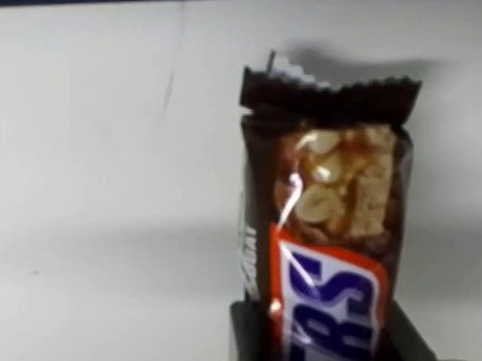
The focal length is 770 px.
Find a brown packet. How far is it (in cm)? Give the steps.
Location: (325, 137)
Endpoints: (244, 275), (391, 292)
Apparent size = √((391 − 244)² + (292 − 275)²) = 148 px
Actual size ≈ 2.9 cm
Depth = focal length × actual size ÷ apparent size = 770 × 2.9 ÷ 148 = 15.1 cm
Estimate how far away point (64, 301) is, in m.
0.244
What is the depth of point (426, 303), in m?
0.237
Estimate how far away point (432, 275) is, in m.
0.226
